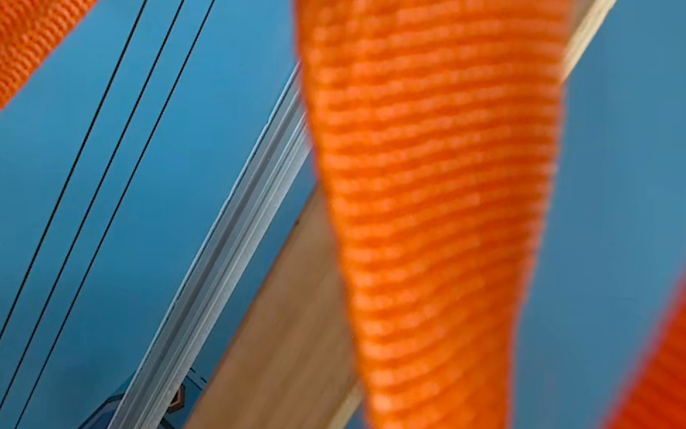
> how far away is point <314, 369> from the camera in this shot
A. 0.171m B. 0.371m
A.
> how far away is point <45, 236> from the camera in this shot
A. 0.242m B. 0.354m
B.
> how far away is point <86, 427> from the camera in this shot
A. 0.778m B. 0.550m C. 0.389m D. 1.100m
B.
> how far away is point <678, 128> from the camera in this shot
A. 1.097m B. 2.216m C. 0.543m
C.
> how far away is point <130, 417> from the camera in this shot
A. 0.600m B. 0.342m
A.
> how far away is point <277, 352> from the camera in this shot
A. 0.103m B. 0.175m
B.
> Point <130, 417> to point <277, 352>, how far?
A. 1.128m B. 0.528m
B.
> Point <151, 252> — depth?
A. 0.969m B. 0.500m
B.
